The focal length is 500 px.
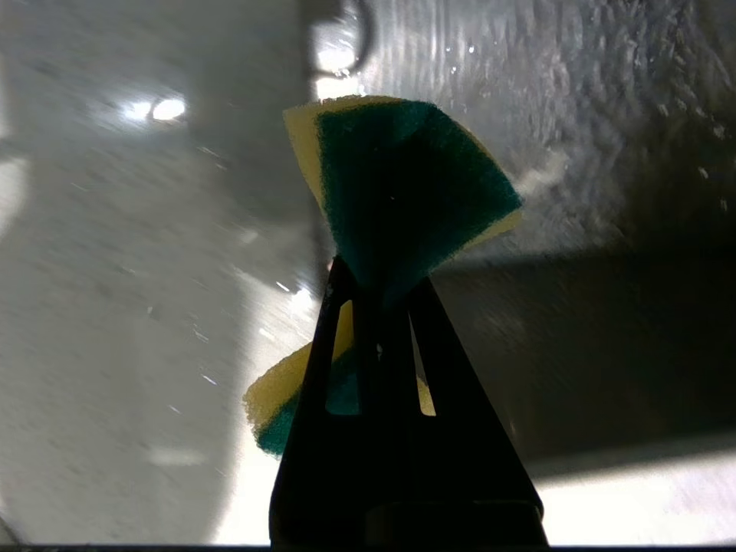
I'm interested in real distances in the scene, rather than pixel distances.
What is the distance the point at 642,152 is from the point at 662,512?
0.280 m

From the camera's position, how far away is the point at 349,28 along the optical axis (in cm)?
36.3

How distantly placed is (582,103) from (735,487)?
0.943ft

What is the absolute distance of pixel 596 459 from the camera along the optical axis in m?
0.296

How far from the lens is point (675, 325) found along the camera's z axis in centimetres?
39.8

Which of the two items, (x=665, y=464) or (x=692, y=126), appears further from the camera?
(x=692, y=126)

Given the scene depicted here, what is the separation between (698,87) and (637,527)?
0.340 m

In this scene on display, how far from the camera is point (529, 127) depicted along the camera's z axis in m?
0.408

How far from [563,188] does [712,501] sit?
24.7 cm

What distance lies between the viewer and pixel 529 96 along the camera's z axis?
400 mm

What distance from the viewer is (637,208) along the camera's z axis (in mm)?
459

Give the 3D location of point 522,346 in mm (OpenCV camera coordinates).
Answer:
(112, 52, 375)

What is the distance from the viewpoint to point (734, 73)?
1.389ft

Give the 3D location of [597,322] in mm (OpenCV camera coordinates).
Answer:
(177, 36, 400)

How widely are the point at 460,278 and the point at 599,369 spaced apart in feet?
0.439

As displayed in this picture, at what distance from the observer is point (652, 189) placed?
0.454m

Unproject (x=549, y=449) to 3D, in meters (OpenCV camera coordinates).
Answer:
(0.106, 0.103, 0.300)

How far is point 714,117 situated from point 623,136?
0.261ft

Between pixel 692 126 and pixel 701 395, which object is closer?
pixel 701 395

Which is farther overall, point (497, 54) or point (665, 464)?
point (497, 54)

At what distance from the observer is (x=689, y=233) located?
48.0 centimetres
